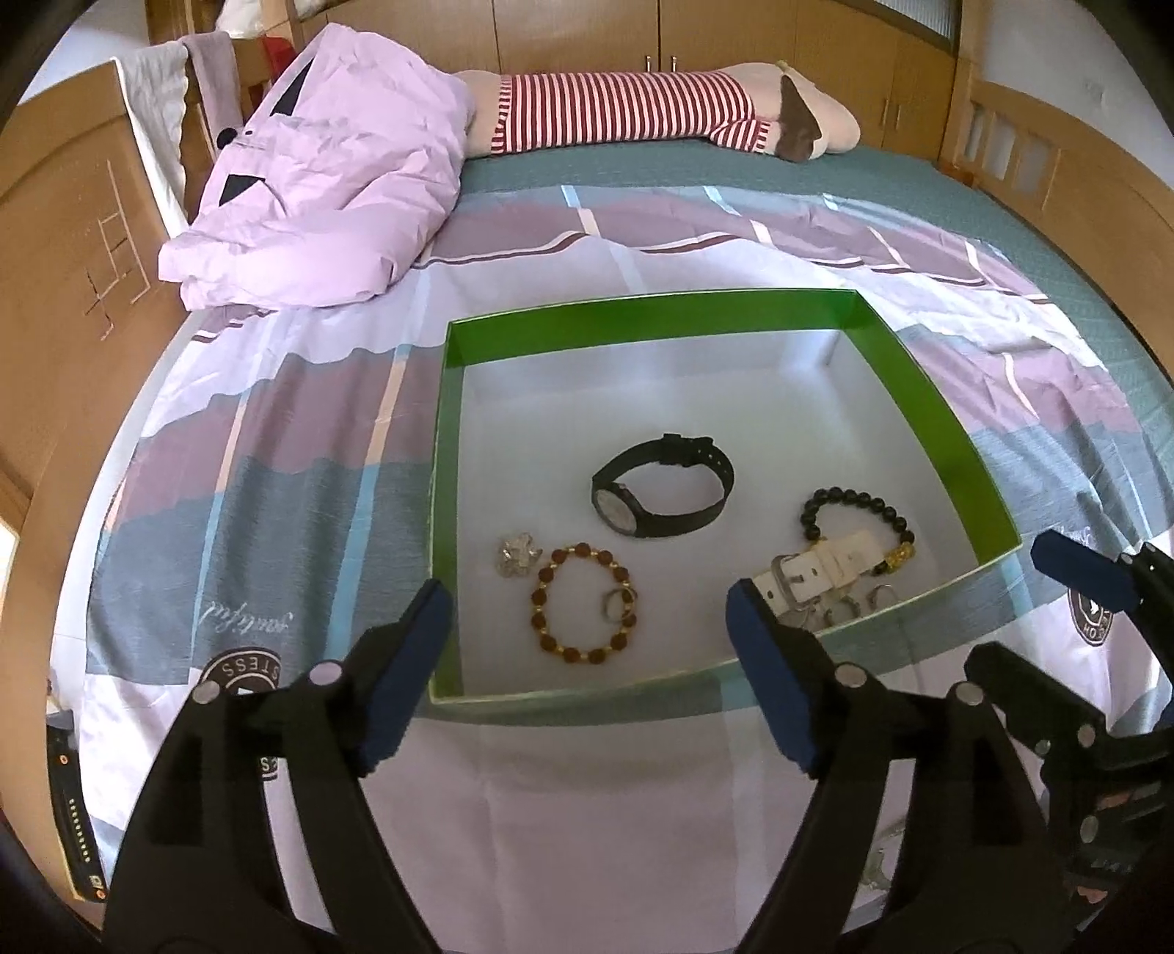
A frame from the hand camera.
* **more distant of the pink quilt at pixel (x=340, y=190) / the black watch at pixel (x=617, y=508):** The pink quilt
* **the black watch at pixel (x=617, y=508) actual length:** 8.0 centimetres
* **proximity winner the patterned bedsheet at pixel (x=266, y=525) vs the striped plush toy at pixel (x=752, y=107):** The patterned bedsheet
